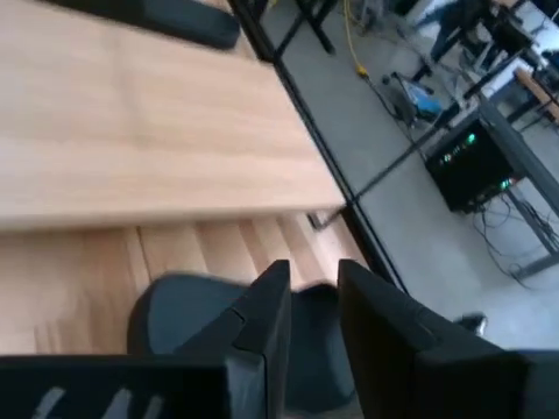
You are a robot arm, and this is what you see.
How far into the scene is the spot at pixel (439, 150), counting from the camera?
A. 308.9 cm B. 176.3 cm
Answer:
A. 308.9 cm
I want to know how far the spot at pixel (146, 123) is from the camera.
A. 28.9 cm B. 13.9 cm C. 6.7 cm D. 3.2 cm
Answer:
A. 28.9 cm
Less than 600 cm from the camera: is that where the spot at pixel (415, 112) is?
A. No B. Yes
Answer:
B. Yes
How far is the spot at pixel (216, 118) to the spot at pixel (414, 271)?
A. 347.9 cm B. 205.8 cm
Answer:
B. 205.8 cm
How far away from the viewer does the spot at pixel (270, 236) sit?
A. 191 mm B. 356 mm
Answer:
B. 356 mm
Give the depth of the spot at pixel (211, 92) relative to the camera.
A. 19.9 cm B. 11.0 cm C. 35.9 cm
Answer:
C. 35.9 cm
